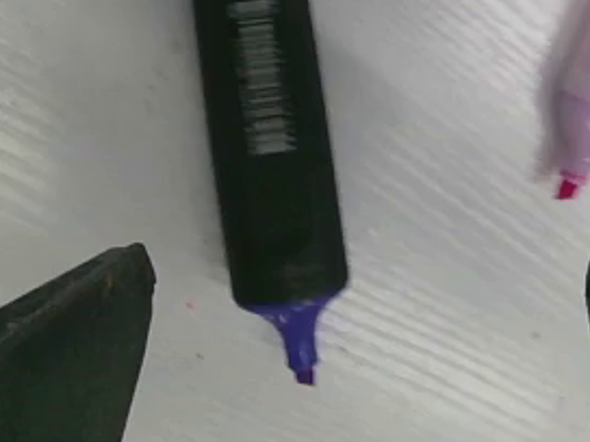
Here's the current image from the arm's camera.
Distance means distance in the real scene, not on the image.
Euclidean pixel [413, 96]–pixel [20, 330] ... 11.2 centimeters.
camera-to-pixel [20, 330] distance ... 10.9 centimeters.
pixel [280, 432] camera depth ... 22.5 centimeters.
3D distance between pixel [280, 432] and pixel [343, 146] ... 7.9 centimeters.
depth to pixel [343, 146] ... 19.7 centimeters.
